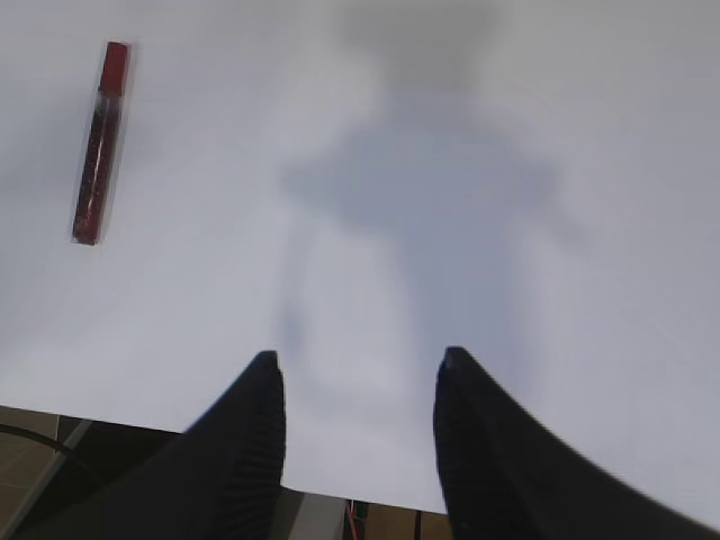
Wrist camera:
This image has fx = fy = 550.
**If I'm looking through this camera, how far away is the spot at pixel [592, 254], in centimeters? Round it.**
Depth: 35 cm.

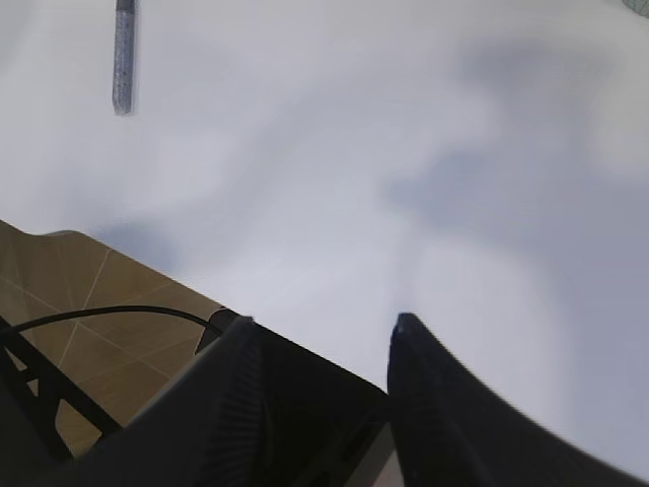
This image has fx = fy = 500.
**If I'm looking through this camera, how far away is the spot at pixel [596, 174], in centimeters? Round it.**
Depth: 35 cm.

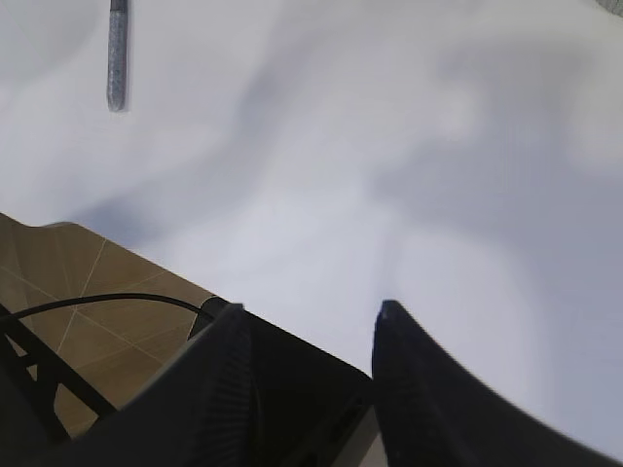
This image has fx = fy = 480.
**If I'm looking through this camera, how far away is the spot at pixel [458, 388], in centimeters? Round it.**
Depth: 8 cm.

